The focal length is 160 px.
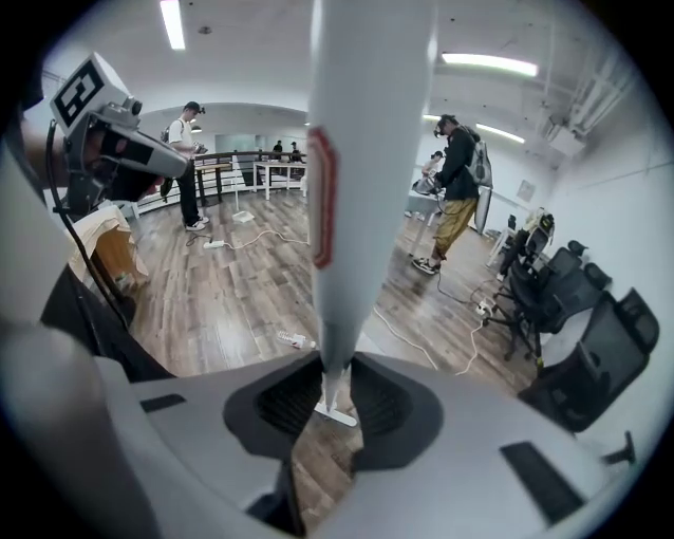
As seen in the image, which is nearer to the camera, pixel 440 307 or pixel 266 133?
pixel 440 307

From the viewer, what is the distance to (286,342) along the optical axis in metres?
0.841

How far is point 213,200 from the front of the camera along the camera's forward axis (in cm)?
278.8

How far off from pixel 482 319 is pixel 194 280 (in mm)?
2624

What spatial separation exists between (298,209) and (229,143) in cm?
380.2

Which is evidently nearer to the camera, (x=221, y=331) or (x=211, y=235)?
(x=221, y=331)

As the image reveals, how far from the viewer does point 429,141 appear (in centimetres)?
413.0

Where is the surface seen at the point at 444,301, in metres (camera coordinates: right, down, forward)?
(1.008, 0.298, 1.315)

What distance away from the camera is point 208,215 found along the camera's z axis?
85.17 inches

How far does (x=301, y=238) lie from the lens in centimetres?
187.3

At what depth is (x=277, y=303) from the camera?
1.055 meters

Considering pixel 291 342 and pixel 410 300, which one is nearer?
pixel 291 342

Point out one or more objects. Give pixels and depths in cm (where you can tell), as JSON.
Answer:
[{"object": "person", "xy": [459, 178], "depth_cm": 111.5}, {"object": "handle", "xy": [324, 200]}]

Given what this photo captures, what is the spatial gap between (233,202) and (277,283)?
2.664 metres

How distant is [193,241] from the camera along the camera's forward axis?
1526mm

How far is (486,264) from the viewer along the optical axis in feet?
7.513

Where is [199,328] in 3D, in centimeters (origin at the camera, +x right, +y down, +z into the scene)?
(-87.0, 36.4, 78.4)

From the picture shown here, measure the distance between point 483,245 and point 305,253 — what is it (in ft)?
14.429
